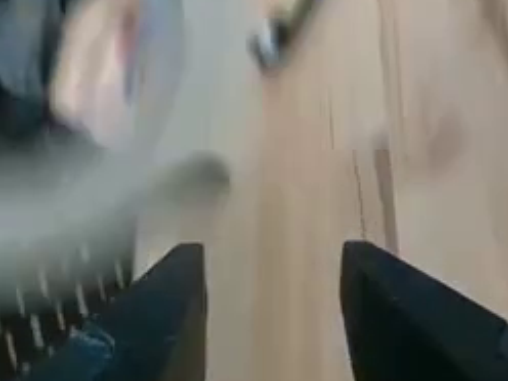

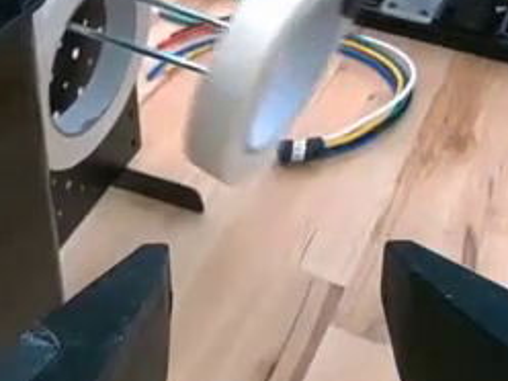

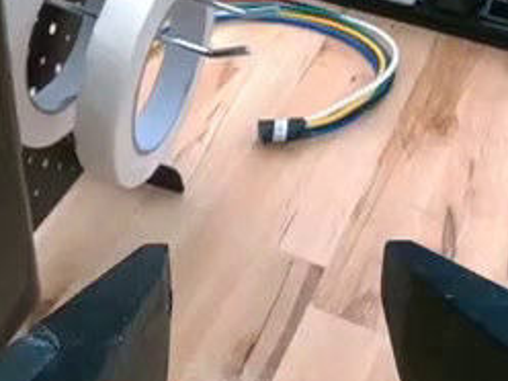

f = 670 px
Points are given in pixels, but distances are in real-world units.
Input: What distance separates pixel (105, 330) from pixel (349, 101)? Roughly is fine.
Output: About 47 cm
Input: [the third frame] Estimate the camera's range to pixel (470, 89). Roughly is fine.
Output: About 58 cm
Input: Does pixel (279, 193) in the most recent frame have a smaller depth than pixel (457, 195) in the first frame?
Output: Nope
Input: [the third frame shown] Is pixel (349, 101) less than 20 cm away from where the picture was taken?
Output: Nope
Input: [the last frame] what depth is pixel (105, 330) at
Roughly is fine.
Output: About 7 cm
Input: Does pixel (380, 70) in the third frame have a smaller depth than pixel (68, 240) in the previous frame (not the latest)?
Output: Nope
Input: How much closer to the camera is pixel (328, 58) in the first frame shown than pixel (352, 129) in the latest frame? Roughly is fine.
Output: 11 cm
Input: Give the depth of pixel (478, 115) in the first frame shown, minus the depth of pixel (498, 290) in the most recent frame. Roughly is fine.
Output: 24 cm
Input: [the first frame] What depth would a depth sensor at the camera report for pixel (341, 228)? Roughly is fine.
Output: About 35 cm
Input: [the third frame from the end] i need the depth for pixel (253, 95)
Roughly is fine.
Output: About 45 cm
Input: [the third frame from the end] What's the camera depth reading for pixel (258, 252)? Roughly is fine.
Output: About 38 cm
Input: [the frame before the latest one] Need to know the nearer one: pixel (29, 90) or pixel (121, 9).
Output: Pixel (29, 90)
